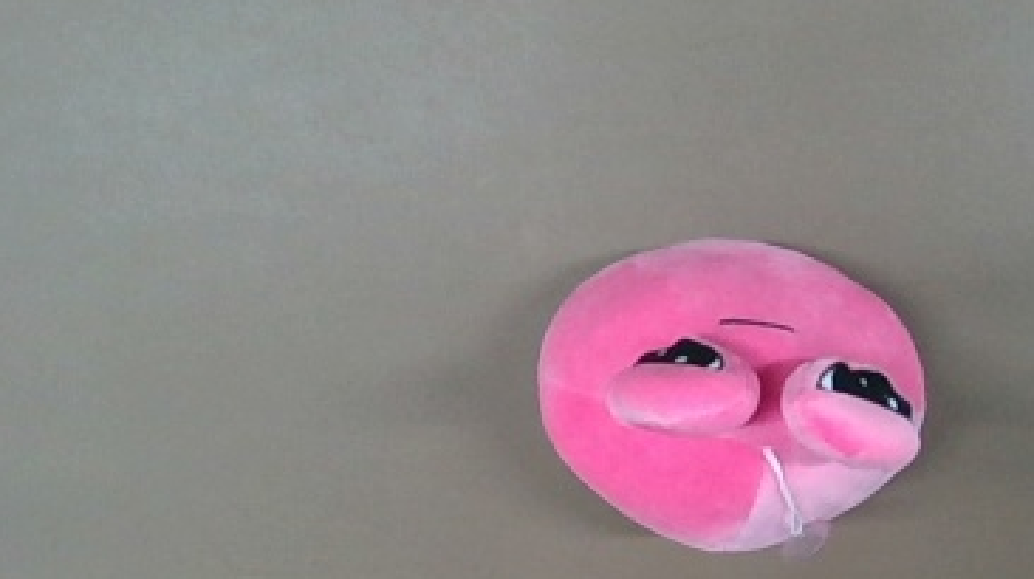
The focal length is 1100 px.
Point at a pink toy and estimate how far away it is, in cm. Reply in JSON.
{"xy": [730, 388], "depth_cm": 43.5}
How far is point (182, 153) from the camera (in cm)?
59.2
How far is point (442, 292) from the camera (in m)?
0.60
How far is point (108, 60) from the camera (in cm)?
58.4
